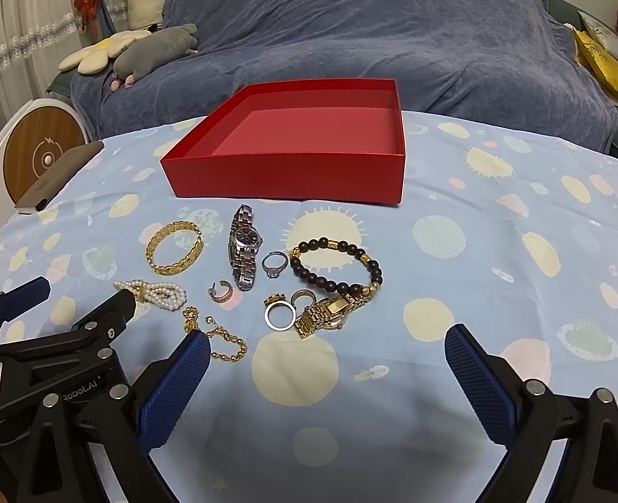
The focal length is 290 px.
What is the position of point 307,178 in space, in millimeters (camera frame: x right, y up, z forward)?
(-2, 63, 243)

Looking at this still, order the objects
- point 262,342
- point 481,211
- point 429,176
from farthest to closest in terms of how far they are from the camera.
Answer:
point 429,176
point 481,211
point 262,342

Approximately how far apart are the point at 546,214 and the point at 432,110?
621 millimetres

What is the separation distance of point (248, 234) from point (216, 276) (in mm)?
44

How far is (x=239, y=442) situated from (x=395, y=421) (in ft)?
0.288

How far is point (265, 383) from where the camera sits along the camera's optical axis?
157mm

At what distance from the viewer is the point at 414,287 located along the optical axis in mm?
192

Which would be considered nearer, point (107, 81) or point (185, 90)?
point (185, 90)

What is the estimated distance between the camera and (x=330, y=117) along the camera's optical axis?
1.258 feet

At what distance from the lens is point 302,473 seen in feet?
0.391

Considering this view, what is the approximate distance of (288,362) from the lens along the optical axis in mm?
166

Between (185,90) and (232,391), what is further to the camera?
(185,90)

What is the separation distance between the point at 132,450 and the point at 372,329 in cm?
15.3

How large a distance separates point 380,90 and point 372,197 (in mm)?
237

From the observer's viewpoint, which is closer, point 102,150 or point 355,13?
point 102,150

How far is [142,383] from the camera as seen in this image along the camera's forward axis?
0.071 meters

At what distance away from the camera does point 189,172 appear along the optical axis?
0.866 feet

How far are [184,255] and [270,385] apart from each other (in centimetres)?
13.8

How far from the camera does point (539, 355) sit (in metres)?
0.137

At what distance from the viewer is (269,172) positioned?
24.6 centimetres

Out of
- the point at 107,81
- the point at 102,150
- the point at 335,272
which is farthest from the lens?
the point at 107,81

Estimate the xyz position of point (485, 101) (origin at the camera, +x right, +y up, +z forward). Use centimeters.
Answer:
(51.7, 44.1, 64.7)

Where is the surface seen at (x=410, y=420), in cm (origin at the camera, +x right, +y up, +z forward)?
(5.4, -9.4, 13.2)
